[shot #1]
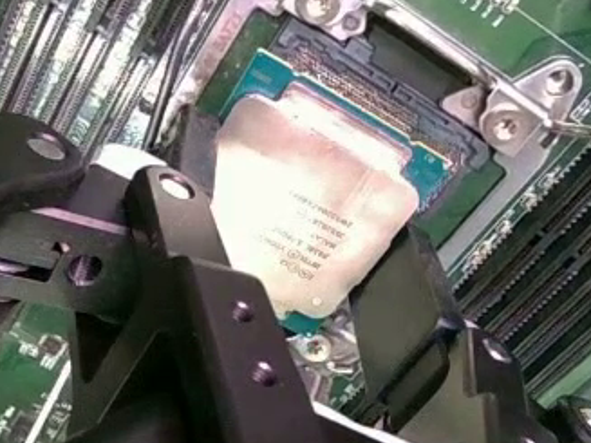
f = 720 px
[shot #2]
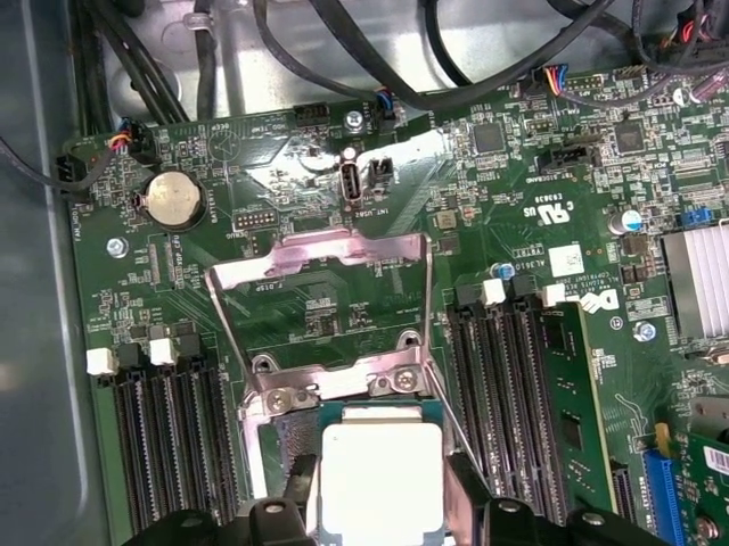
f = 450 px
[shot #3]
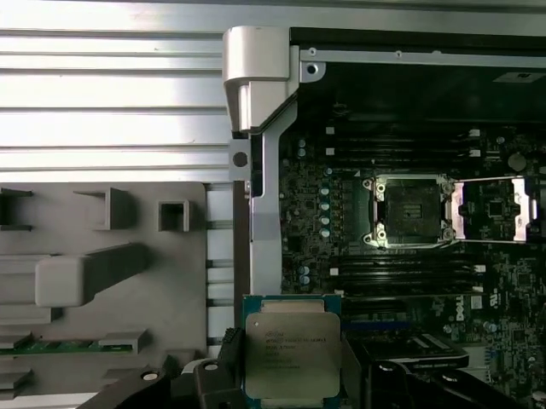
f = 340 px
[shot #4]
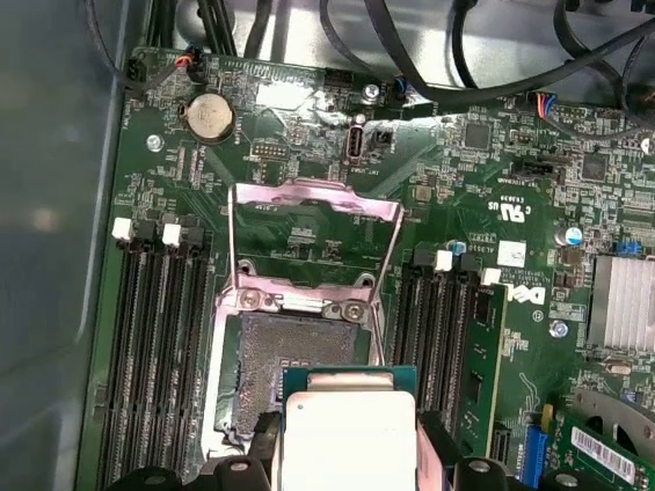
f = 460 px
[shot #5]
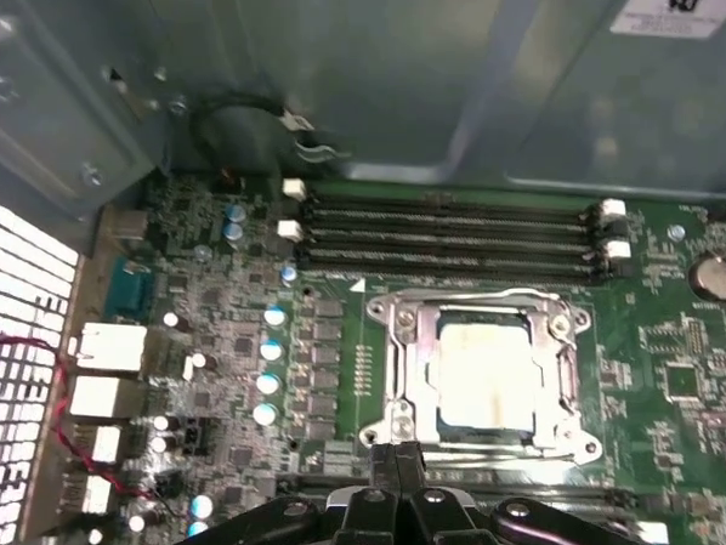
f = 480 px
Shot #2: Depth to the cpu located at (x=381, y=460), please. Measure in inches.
5.3 inches

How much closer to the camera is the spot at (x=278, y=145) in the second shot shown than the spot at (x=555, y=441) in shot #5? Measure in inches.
1.1 inches

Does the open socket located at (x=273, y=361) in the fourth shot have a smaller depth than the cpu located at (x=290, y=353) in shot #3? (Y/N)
N

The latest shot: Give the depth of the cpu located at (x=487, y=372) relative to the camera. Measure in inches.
8.1 inches

